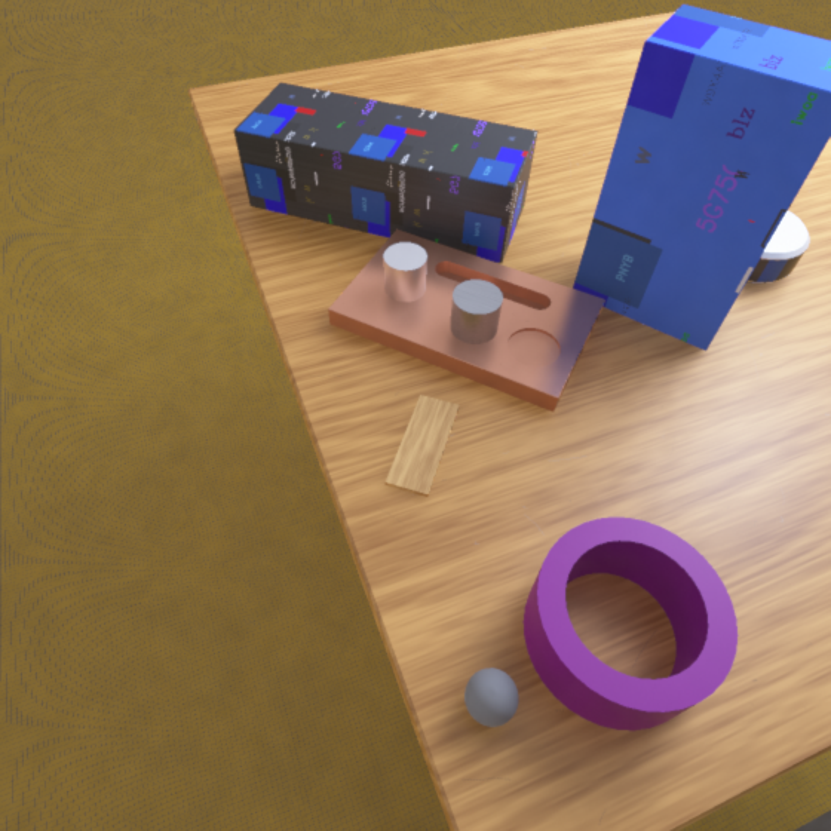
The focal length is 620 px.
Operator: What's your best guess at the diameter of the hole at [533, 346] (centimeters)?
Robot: 4.2 centimeters
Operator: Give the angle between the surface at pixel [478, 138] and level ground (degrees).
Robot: 0°
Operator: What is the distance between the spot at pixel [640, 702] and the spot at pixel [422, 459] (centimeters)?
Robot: 20.4 centimeters
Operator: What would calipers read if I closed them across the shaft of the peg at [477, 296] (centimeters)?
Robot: 3.9 centimeters
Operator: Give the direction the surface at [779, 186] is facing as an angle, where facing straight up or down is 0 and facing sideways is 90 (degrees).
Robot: 90°
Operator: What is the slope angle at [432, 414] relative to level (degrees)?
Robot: 0°
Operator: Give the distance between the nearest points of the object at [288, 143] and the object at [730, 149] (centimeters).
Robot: 7.0 centimeters
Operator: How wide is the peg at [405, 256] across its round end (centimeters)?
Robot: 3.5 centimeters
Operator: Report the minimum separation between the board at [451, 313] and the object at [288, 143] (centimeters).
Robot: 0.6 centimeters
